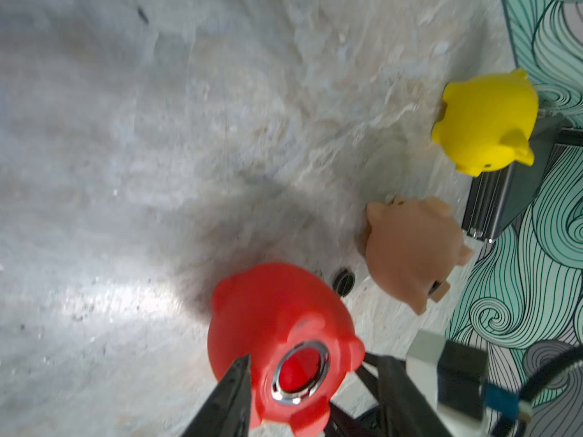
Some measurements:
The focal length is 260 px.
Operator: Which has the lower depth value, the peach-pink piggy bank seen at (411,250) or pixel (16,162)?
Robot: It looks like pixel (16,162) is nearer.
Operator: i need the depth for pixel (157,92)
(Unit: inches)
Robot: About 6.4 in.
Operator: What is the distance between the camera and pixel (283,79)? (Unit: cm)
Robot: Its depth is about 20.1 cm.
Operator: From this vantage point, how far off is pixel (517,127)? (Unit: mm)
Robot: I'd say 278 mm.
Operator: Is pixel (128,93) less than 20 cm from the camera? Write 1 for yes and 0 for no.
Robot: 1
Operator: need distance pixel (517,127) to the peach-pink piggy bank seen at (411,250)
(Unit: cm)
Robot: Roughly 18.5 cm in a straight line.
